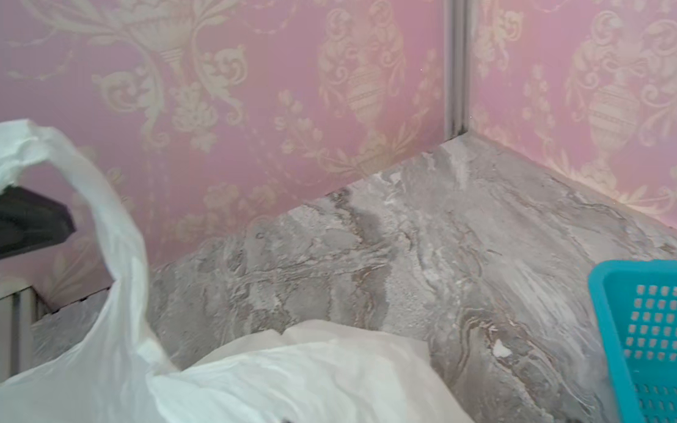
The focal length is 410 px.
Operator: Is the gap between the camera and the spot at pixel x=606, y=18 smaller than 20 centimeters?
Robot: no
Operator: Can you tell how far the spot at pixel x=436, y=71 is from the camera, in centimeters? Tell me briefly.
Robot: The distance from the camera to the spot at pixel x=436, y=71 is 79.0 centimeters.
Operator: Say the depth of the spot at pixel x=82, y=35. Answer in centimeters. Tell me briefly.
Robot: In this image, the depth of the spot at pixel x=82, y=35 is roughly 53.5 centimeters.
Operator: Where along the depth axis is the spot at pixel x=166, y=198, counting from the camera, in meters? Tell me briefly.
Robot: The spot at pixel x=166, y=198 appears at a camera distance of 0.655 meters.
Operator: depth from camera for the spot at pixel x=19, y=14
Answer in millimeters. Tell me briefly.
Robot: The z-distance from the camera to the spot at pixel x=19, y=14 is 507 millimeters.
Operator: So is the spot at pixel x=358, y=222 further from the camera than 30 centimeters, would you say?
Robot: yes
